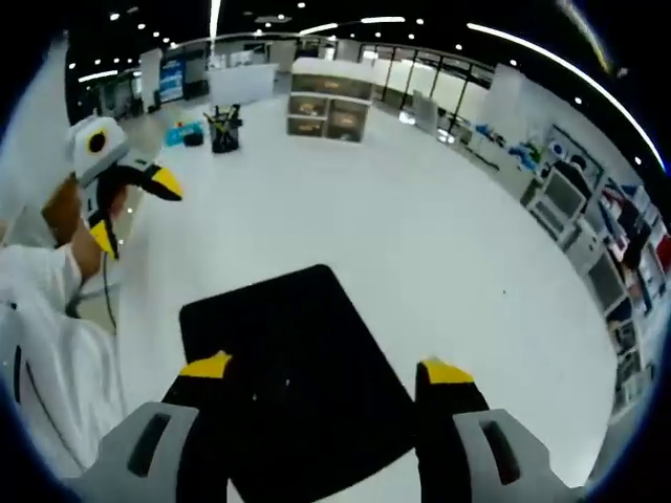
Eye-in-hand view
Estimate the camera's range to pixel (341,202). I need it in centimeters. Roughly is fine.
Answer: Judging by eye, pixel (341,202) is 40 cm from the camera.
For this image, determine the depth of pixel (445,124). I need it in centimeters. Roughly is fine.
Answer: In this image, the depth of pixel (445,124) is roughly 408 cm.
Report the depth value at pixel (390,183). I need it in centimeters. Roughly is fine.
Answer: Along the camera's viewing axis, pixel (390,183) is 47 cm out.
I need the depth offset of pixel (418,149) relative to pixel (221,212), please. I need it in centimeters. Roughly is fine.
Answer: The range offset of pixel (418,149) beyond pixel (221,212) is 36 cm.
